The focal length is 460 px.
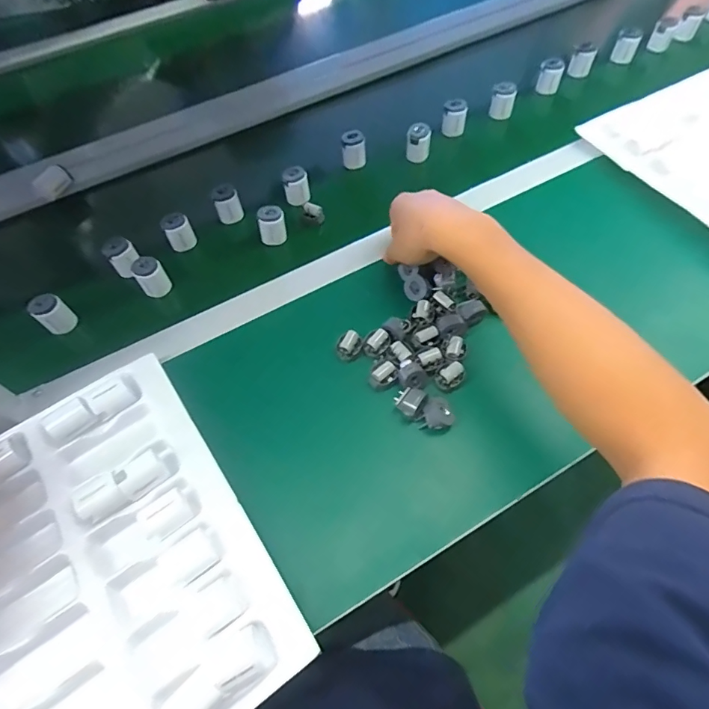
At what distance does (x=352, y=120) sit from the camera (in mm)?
857

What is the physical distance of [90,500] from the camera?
38.4cm

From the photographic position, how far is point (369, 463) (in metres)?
0.59

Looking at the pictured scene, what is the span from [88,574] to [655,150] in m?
0.78

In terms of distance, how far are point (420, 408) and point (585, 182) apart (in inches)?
15.09

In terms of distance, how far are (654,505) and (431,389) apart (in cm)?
23.3

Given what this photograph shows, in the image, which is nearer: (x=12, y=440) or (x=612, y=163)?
(x=12, y=440)

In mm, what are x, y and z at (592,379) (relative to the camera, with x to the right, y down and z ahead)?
(171, 18, 332)

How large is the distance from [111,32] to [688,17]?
3.233ft

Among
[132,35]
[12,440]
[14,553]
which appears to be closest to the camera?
[14,553]

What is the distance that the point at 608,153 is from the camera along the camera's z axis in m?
0.60

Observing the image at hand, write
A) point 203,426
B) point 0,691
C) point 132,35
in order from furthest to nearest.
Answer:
point 132,35
point 203,426
point 0,691

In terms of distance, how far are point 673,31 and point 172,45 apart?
923 millimetres

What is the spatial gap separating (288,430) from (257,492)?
88 mm

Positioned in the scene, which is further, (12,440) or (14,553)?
(12,440)

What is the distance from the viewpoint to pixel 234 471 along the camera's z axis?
1.857 feet

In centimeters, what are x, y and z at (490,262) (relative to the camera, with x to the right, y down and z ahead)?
(11.4, -7.7, 38.6)

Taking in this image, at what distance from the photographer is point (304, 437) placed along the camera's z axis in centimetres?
58.1

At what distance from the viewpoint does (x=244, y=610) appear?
35.4 cm

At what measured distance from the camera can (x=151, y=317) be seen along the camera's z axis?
0.60m

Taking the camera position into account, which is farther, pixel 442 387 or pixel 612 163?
pixel 612 163

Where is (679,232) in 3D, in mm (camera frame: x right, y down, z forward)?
(381, -143, 540)

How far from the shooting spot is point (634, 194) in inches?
22.27
